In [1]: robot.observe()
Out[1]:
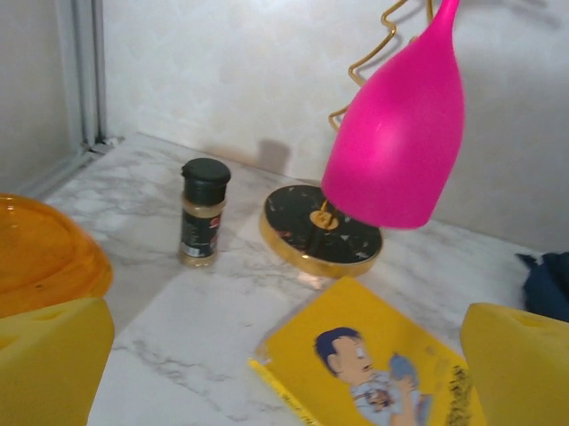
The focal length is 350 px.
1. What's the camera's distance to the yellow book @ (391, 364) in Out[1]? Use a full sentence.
The range from the camera to the yellow book @ (391, 364) in Out[1] is 29 centimetres.
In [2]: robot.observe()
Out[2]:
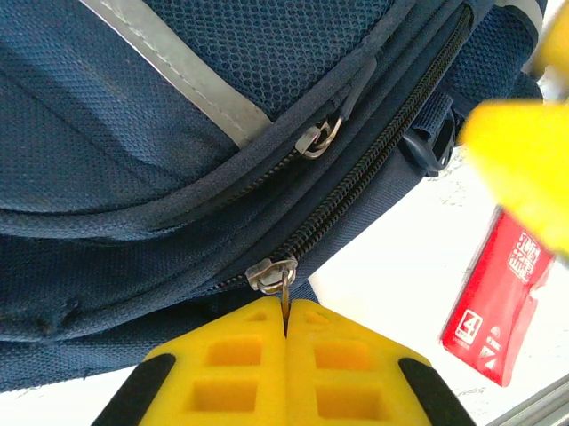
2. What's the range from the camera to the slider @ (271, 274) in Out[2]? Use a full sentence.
Judging by eye, the slider @ (271, 274) in Out[2] is 10 centimetres from the camera.
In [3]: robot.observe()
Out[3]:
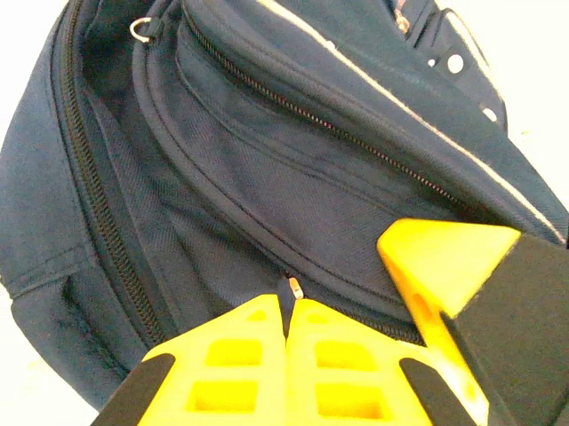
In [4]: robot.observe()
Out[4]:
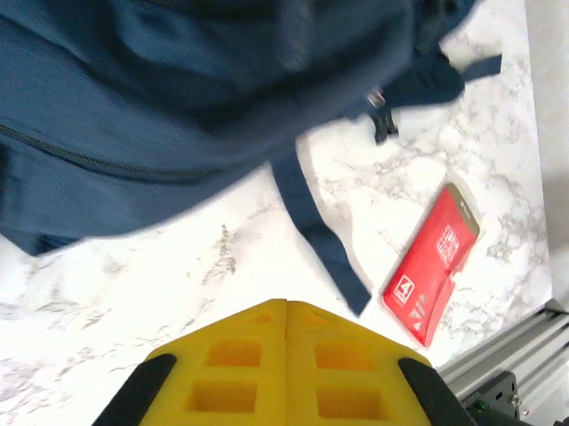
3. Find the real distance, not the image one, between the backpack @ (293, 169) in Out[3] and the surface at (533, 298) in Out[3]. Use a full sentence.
Measured point to point, the backpack @ (293, 169) in Out[3] and the surface at (533, 298) in Out[3] are 8 centimetres apart.
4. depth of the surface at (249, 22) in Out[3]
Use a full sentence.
The camera depth at the surface at (249, 22) in Out[3] is 12 centimetres.
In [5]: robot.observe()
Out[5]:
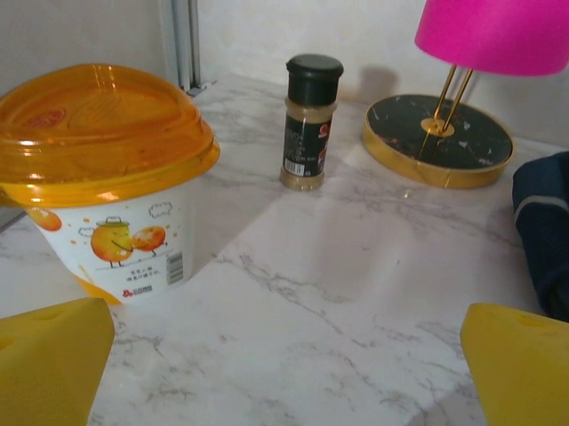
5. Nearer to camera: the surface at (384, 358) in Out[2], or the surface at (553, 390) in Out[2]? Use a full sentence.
Comparing the surface at (384, 358) in Out[2] with the surface at (553, 390) in Out[2], the nearer to the camera is the surface at (384, 358) in Out[2].
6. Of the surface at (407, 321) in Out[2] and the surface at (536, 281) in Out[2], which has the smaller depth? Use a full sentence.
Of the surface at (407, 321) in Out[2] and the surface at (536, 281) in Out[2], nearest the camera position is the surface at (407, 321) in Out[2].
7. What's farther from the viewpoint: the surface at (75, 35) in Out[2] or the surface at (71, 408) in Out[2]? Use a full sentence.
Between the surface at (75, 35) in Out[2] and the surface at (71, 408) in Out[2], the object deeper in the scene is the surface at (71, 408) in Out[2].
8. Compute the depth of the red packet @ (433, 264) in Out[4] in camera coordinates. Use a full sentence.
The distance between the lens and the red packet @ (433, 264) in Out[4] is 35 centimetres.
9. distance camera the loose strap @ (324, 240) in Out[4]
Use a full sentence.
Judging by eye, the loose strap @ (324, 240) in Out[4] is 28 centimetres from the camera.
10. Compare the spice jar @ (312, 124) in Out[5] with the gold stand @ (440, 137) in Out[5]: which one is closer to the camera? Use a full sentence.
Of the spice jar @ (312, 124) in Out[5] and the gold stand @ (440, 137) in Out[5], the camera is closer to the spice jar.
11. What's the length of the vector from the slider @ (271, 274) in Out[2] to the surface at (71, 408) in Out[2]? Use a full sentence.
A string stretched from the slider @ (271, 274) in Out[2] to the surface at (71, 408) in Out[2] would measure 14 centimetres.
